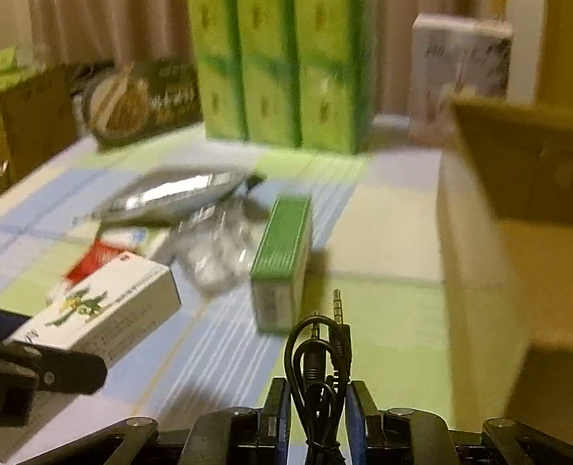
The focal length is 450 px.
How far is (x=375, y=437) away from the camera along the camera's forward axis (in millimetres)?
91

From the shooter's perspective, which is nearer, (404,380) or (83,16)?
(404,380)

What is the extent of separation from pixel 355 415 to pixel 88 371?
0.389 feet

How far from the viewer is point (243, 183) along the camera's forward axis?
1.730ft

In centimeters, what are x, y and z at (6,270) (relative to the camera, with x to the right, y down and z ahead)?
(-30.0, 3.3, 42.8)

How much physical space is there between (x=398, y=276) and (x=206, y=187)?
0.200m

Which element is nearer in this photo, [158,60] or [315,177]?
[315,177]

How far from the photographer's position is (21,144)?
1185 millimetres

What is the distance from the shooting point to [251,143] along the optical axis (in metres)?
0.669

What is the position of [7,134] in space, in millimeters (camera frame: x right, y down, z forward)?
(-788, -295, 1113)

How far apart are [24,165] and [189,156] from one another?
855 millimetres

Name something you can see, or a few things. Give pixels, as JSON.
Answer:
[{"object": "coiled cable", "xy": [320, 385]}]

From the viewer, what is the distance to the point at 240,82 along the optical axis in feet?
2.057

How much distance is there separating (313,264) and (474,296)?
192mm

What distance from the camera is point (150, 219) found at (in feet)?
1.487

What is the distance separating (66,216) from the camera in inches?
20.49

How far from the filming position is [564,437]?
147 millimetres
